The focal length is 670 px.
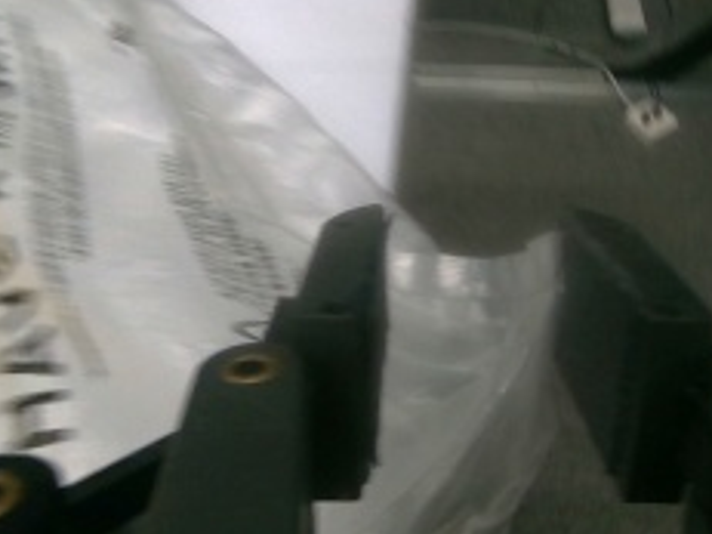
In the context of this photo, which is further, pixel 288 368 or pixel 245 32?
pixel 245 32

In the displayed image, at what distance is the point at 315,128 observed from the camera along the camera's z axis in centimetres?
20.1

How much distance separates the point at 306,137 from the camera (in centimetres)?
19.9

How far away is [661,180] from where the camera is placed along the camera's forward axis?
1.066 meters

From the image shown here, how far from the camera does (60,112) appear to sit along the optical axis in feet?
0.723

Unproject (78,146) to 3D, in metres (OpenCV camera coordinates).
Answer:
(-0.084, -0.037, 0.211)

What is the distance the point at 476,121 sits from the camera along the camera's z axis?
3.923 ft

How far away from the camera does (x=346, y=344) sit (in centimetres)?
7.6

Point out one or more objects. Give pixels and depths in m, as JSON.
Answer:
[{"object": "plastic bag", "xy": [75, 229], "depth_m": 0.190}]

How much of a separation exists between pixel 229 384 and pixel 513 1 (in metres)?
1.504

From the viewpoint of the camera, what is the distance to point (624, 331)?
7.7 cm

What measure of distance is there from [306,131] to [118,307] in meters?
0.072

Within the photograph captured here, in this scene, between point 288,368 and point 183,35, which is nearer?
point 288,368

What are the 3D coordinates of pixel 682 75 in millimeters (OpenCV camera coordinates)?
(619, -362, 1203)

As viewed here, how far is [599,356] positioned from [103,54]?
0.209 meters

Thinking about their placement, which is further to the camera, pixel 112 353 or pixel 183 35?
pixel 183 35

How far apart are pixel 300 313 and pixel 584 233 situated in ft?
0.141

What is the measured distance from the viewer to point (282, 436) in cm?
6.3
